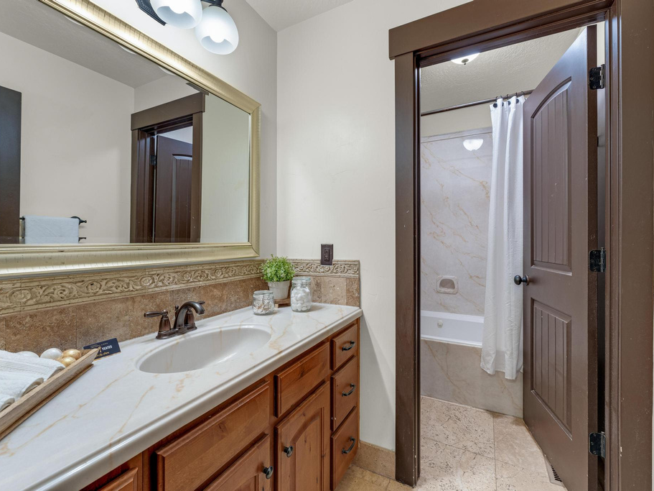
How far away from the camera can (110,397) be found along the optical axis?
0.66 m

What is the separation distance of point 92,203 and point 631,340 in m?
1.97

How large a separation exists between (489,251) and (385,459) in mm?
1546

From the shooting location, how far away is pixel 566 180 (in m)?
1.40

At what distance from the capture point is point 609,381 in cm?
114

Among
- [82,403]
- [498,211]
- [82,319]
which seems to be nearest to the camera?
[82,403]

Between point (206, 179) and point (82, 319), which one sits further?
point (206, 179)

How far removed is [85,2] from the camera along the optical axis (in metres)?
0.95

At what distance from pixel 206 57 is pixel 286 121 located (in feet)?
1.78

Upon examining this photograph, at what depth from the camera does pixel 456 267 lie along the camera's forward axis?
2.74m

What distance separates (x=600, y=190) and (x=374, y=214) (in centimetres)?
96

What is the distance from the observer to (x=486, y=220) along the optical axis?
2613 millimetres

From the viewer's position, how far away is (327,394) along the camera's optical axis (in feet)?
4.03

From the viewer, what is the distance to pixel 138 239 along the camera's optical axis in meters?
1.11

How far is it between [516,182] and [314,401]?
2043 mm

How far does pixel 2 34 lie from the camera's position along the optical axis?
2.63 feet

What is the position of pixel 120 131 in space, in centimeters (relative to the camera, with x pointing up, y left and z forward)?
(40, 73, 106)

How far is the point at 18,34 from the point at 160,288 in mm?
855

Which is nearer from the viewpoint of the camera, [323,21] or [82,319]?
[82,319]

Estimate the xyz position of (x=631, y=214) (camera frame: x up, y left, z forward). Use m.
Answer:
(0.11, -1.12, 1.08)

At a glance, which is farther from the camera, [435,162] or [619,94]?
[435,162]

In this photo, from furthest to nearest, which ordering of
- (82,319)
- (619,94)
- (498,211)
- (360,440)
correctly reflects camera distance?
(498,211), (360,440), (619,94), (82,319)

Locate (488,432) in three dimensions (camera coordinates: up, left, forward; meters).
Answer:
(-1.15, -1.00, 1.82)
